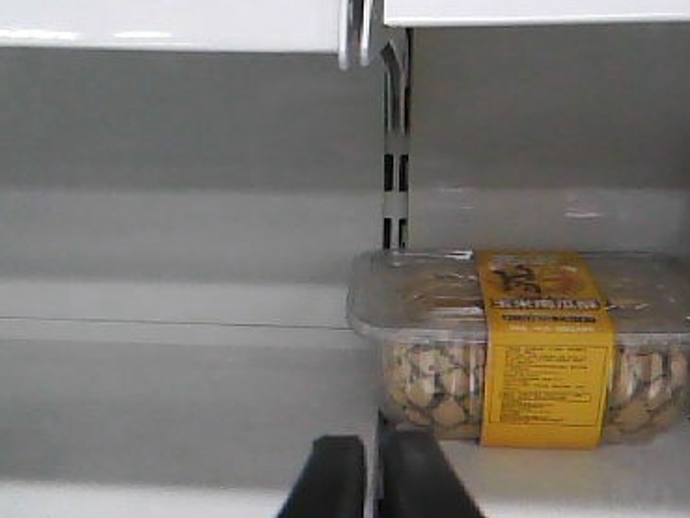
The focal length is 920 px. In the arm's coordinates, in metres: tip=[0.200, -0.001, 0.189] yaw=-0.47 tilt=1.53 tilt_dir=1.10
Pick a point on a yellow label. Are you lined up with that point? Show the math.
Yellow label: pixel (538, 343)
Spot straight below the gripper: below the picture
Offset right in the picture ≈ 0.100 m
Offset up in the picture ≈ 0.372 m
Picture right, in the arm's axes = (cos(yaw), sin(yaw)) = (cos(-0.47), sin(-0.47)) = (0.892, -0.453)
Picture up, in the arm's axes = (-sin(yaw), cos(yaw)) = (0.453, 0.892)
Move = offset right × picture right + offset up × picture up = 0.100 × (0.892, -0.453) + 0.372 × (0.453, 0.892) = (0.258, 0.287) m
New position = tip + move = (0.200, -0.001) + (0.258, 0.287) = (0.458, 0.286) m
Length of the move = √(0.258² + 0.287²) = 0.386 m
Lined up (within 0.02 m)? 0.386 ≥ 0.02, so no
